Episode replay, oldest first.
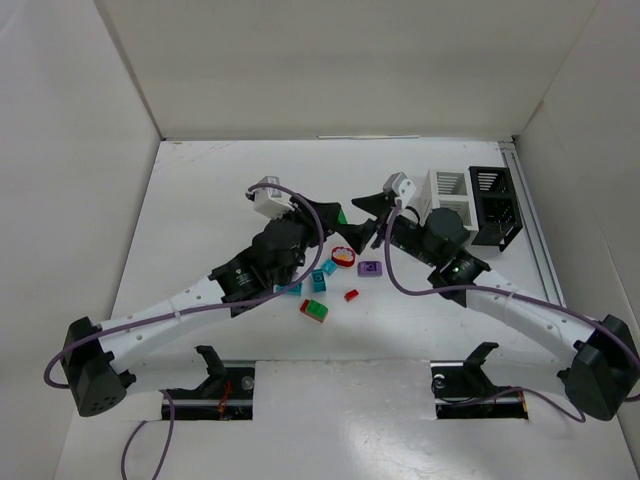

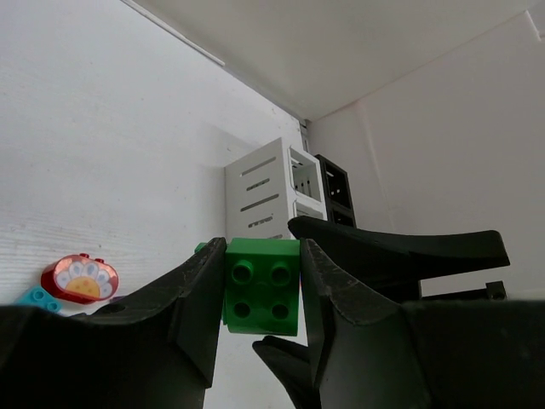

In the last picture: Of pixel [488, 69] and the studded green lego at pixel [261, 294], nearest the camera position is the studded green lego at pixel [261, 294].
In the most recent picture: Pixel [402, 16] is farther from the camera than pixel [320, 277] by fifty-four centimetres.
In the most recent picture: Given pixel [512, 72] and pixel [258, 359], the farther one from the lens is pixel [512, 72].
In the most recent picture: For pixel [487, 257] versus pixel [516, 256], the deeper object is pixel [516, 256].
